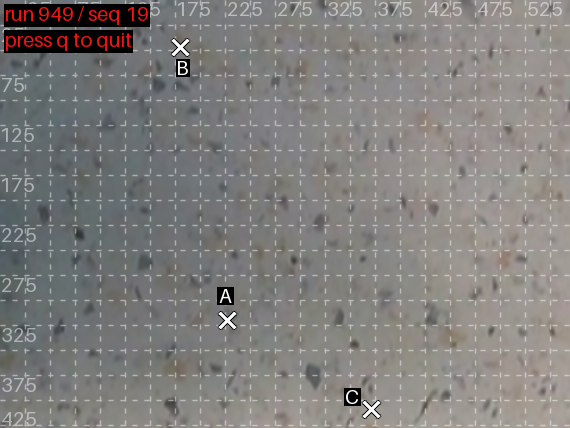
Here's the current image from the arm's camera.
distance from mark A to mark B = 5.1 centimetres.
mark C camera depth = 17.0 centimetres.
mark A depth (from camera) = 15.9 centimetres.
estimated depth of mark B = 15.8 centimetres.
